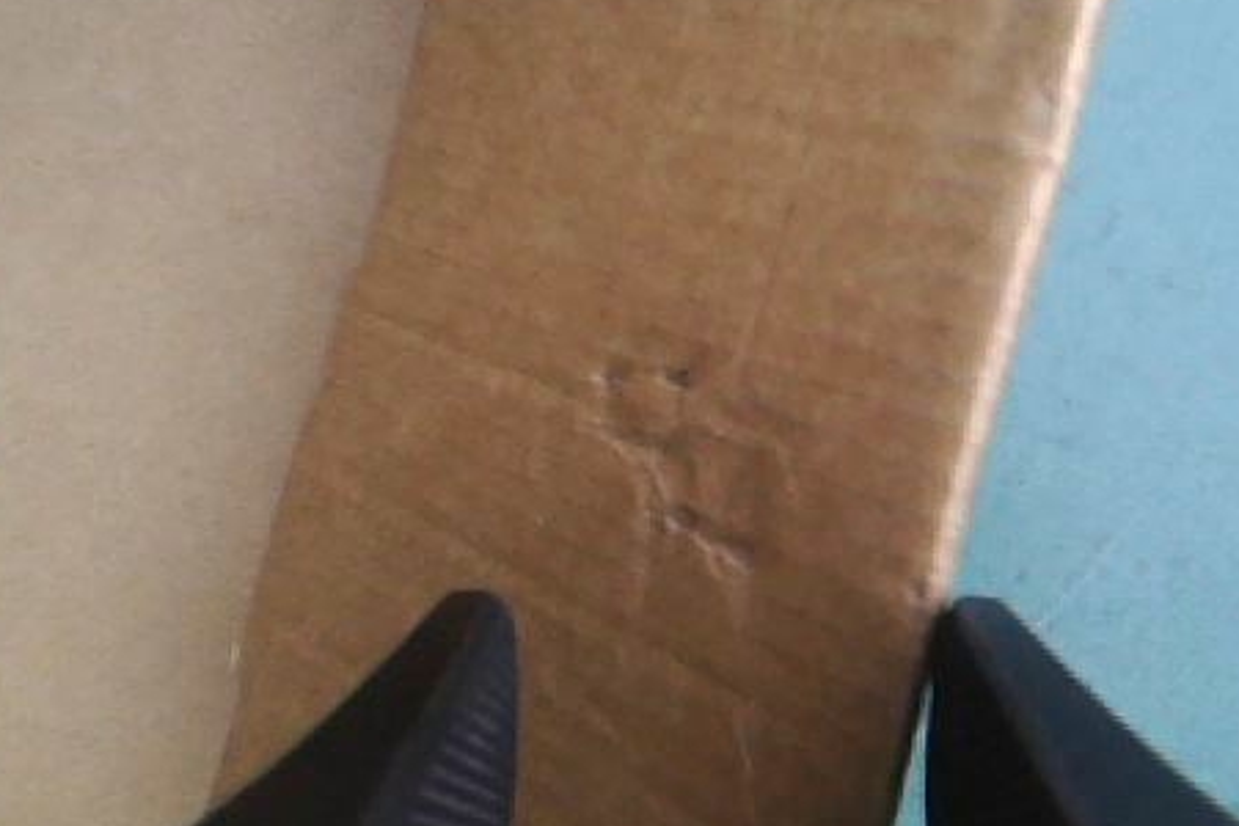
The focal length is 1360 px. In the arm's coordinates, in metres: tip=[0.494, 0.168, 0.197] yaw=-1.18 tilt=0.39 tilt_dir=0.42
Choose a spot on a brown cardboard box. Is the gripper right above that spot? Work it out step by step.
Brown cardboard box: pixel (675, 329)
Where the gripper would land: (721, 663)
Offset right in the image ~ -0.005 m
Offset up in the image ~ 0.033 m
Image right, in the arm's axes = (cos(yaw), sin(yaw)) = (cos(-1.18), sin(-1.18)) = (0.381, -0.925)
Image up, in the arm's axes = (-sin(yaw), cos(yaw)) = (0.925, 0.381)
Move = offset right * image right + offset up * image up = -0.005 * (0.381, -0.925) + 0.033 * (0.925, 0.381) = (0.029, 0.017) m
New position = tip + move = (0.494, 0.168) + (0.029, 0.017) = (0.523, 0.185) m
Length of the move = sqrt(0.029**2 + 0.017**2) = 0.034 m
Lined up (within 0.02 m)? 0.034 >= 0.02, so no
